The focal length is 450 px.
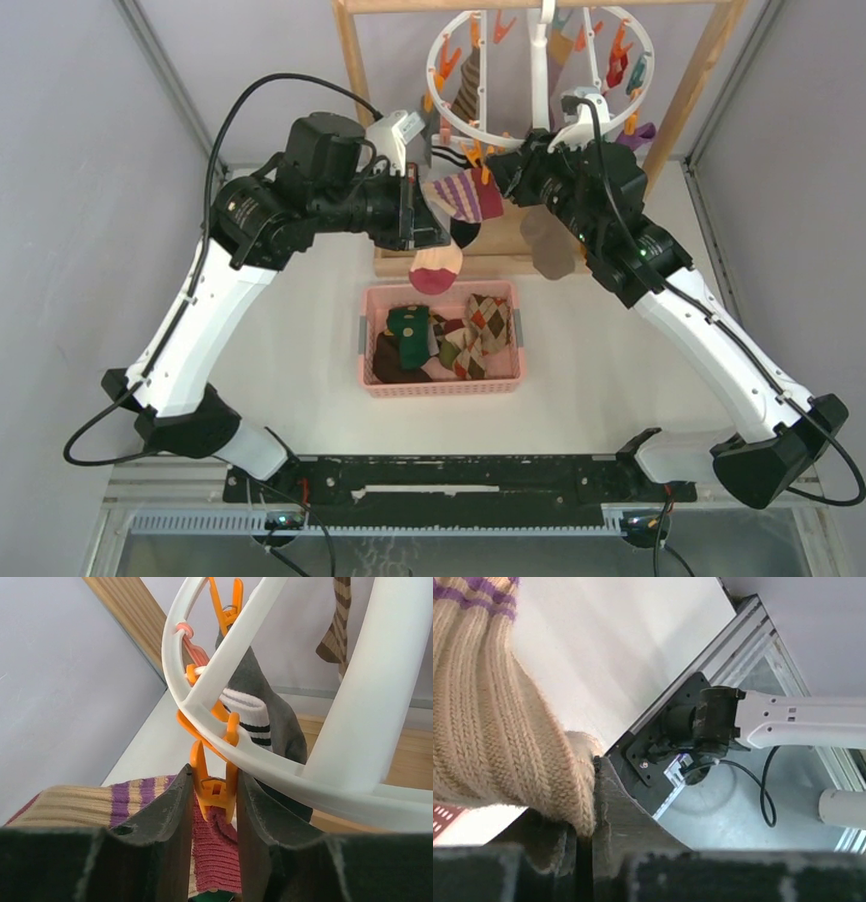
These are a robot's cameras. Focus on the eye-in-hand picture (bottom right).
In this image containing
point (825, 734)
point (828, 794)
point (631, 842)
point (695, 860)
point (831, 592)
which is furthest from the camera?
point (828, 794)

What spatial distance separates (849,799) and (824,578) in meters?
0.418

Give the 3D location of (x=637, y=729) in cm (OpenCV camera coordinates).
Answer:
(-2.1, -1.6, 65.6)

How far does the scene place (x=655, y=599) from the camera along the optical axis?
2.247 ft

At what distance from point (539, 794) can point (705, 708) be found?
19.93 inches

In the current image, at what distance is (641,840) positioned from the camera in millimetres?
81

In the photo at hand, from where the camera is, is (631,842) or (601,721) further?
(601,721)

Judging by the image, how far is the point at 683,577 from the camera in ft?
2.371

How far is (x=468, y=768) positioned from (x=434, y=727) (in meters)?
0.013

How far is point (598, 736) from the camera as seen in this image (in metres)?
0.618

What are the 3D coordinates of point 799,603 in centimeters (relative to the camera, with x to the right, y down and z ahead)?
(25.9, -23.9, 80.1)

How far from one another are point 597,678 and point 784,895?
599 millimetres

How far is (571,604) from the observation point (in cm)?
59.3

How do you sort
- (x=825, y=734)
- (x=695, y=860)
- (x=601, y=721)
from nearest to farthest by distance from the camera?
(x=695, y=860) → (x=825, y=734) → (x=601, y=721)

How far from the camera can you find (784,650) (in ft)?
2.872

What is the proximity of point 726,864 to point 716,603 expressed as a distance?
2.559 ft

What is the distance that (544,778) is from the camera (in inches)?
3.49

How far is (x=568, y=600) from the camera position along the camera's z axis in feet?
1.935

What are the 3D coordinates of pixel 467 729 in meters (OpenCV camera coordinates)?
(-0.039, -0.002, 0.092)

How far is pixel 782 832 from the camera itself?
34.09 inches

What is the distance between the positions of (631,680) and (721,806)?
0.265 meters

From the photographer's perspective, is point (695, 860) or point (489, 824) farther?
point (489, 824)

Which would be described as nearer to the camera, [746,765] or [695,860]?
[695,860]
